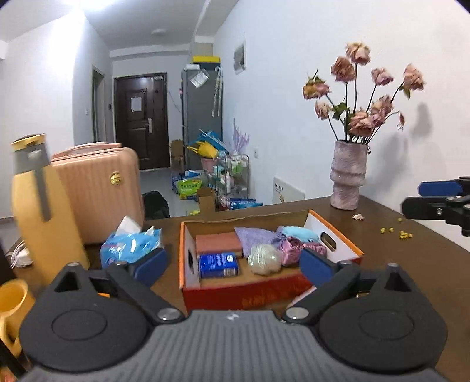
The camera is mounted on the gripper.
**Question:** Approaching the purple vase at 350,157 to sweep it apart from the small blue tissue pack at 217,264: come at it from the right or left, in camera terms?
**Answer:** left

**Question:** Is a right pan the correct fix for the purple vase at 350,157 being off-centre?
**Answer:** yes

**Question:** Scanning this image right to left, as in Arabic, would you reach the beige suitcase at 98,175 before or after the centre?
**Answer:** after

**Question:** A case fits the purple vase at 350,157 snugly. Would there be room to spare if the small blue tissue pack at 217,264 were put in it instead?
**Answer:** yes

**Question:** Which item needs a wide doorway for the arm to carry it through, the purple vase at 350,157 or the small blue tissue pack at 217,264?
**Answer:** the purple vase

